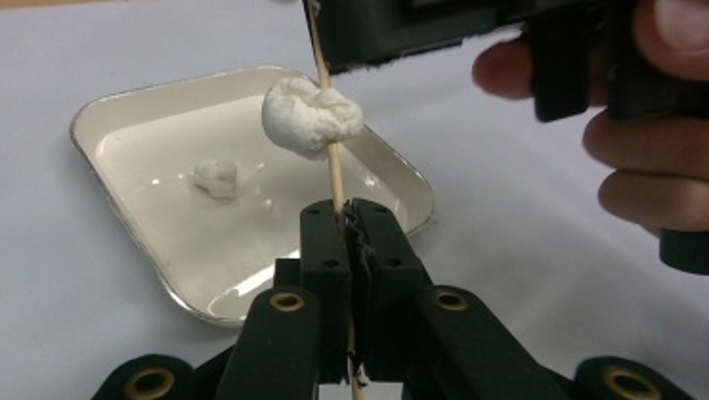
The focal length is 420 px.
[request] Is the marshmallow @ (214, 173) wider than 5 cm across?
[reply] nope
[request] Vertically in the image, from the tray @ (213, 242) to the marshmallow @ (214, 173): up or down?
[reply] up
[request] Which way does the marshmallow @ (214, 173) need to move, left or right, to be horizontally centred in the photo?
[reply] right
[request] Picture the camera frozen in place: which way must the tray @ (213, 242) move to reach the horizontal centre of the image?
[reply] right
